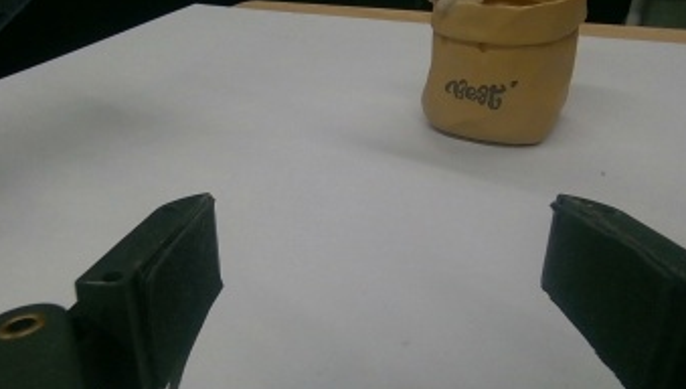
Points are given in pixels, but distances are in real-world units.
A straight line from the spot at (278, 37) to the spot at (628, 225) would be 447 mm long.
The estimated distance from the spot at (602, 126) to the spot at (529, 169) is 63 mm.
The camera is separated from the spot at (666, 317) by 66 mm.
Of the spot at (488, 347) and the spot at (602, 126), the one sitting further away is the spot at (602, 126).
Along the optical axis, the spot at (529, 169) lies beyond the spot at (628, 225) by 151 mm.
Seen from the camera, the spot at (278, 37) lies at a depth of 474 mm.
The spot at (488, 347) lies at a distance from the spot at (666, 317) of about 95 mm.
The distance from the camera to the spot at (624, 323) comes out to 75 mm.
